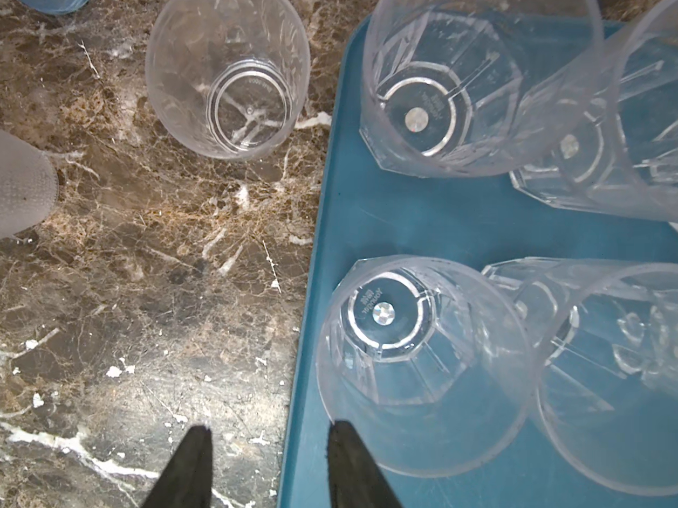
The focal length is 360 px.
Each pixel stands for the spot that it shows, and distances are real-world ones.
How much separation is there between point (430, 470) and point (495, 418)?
33 mm

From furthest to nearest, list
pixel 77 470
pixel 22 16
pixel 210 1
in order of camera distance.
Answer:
1. pixel 77 470
2. pixel 22 16
3. pixel 210 1

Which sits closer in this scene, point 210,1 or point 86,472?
point 210,1

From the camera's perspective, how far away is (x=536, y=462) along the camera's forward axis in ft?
0.873

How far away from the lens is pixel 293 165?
0.233 m

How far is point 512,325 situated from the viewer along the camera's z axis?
0.160 meters

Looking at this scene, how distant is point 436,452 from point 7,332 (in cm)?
28.3

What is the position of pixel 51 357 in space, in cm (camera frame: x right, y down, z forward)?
(-20.6, 7.0, 22.9)

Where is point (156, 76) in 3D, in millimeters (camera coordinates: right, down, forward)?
(-84, -77, 152)

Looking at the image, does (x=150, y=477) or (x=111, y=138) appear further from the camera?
(x=150, y=477)

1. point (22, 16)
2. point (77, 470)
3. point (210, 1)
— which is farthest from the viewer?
point (77, 470)

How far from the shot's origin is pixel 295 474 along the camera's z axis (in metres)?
0.252

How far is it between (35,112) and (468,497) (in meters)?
0.376

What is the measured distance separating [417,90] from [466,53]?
3.1 cm

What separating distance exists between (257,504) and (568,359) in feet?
0.724

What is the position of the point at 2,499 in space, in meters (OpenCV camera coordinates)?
(-0.253, 0.174, 0.237)

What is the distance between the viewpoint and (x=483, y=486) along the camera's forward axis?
26.5 centimetres

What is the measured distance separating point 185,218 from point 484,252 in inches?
7.56

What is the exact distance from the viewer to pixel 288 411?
252 millimetres

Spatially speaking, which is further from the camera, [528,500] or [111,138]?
[528,500]

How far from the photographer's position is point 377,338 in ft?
0.793

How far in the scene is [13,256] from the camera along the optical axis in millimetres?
218

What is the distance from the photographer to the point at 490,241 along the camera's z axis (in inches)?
9.70
